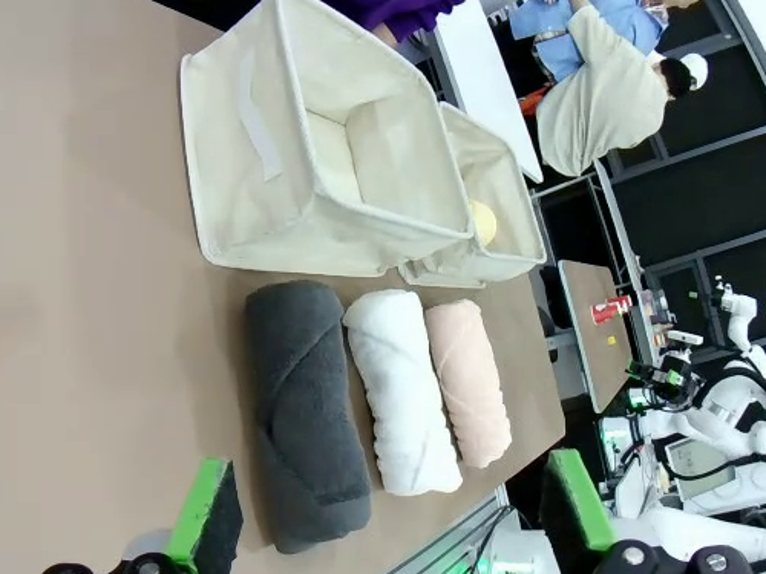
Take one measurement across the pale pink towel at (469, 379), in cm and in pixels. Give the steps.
Physical span ≈ 21.0 cm
Endpoints: (447, 304), (493, 460)
Apparent span = √((493 - 447)² + (460 - 304)²) = 163 px
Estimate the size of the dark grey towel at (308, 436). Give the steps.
Physical span ≈ 20.4 cm
Endpoints: (284, 283), (324, 539)
Apparent span = √((324 - 284)² + (539 - 283)²) = 259 px
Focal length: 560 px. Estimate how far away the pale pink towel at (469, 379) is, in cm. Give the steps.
Depth = focal length · physical span / apparent span = 560 · 21.0 / 163 = 72.1 cm
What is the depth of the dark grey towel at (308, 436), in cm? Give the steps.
Depth = focal length · physical span / apparent span = 560 · 20.4 / 259 = 44.1 cm
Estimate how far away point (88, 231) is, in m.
0.36
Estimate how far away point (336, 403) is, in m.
0.44
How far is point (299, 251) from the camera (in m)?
0.50
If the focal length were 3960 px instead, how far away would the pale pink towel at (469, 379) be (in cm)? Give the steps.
Depth = focal length · physical span / apparent span = 3960 · 21.0 / 163 = 510.2 cm
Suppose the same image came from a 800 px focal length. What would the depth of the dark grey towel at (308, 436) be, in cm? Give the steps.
Depth = focal length · physical span / apparent span = 800 · 20.4 / 259 = 63.0 cm
